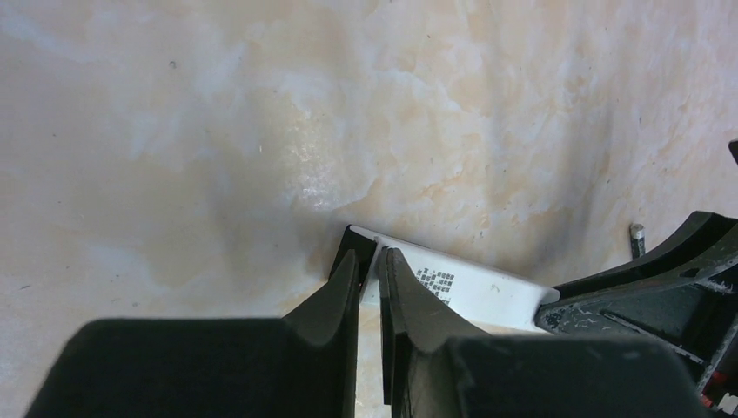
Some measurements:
[request] Compute the depth of the remote at (474, 292) in camera coordinates.
[reply] The scene depth at the remote at (474, 292) is 7.3 in.
[request] Given the spot at (379, 58) and the spot at (117, 269), return the one closer to the camera.
[reply] When the spot at (379, 58) and the spot at (117, 269) are compared by distance to the camera, the closer is the spot at (117, 269).
[request] Report the depth value at the spot at (434, 144).
[reply] In this image, the depth of the spot at (434, 144) is roughly 7.3 in.
[request] What is the true 3D distance from the remote at (474, 292) to the spot at (379, 58)?
[reply] The remote at (474, 292) and the spot at (379, 58) sit about 4.6 in from each other.
